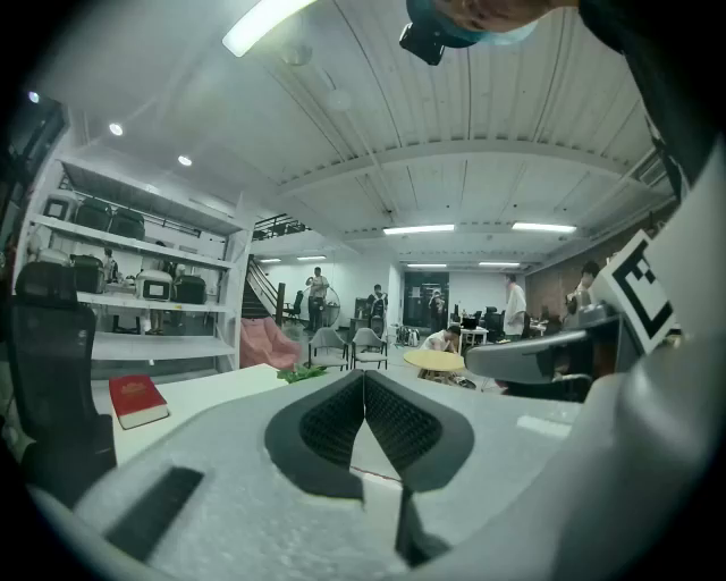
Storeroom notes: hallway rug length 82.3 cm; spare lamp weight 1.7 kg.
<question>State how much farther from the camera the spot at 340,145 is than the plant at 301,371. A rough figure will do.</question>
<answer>roughly 1.1 meters</answer>
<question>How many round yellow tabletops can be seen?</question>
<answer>There is one round yellow tabletop.</answer>
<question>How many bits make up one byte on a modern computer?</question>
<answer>Eight bits</answer>
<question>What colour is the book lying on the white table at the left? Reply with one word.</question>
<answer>Red</answer>
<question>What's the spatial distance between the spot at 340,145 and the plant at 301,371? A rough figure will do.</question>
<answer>roughly 2.2 meters</answer>
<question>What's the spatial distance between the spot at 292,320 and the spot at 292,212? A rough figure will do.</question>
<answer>roughly 4.0 meters</answer>
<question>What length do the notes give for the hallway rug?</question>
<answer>82.3 cm</answer>
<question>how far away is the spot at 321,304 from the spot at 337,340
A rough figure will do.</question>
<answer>roughly 2.5 meters</answer>
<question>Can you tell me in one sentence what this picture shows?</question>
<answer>A fisheye view past a pair of dark gripper fingers shows a large white room with shelves, tables, chairs and several people in the background.</answer>
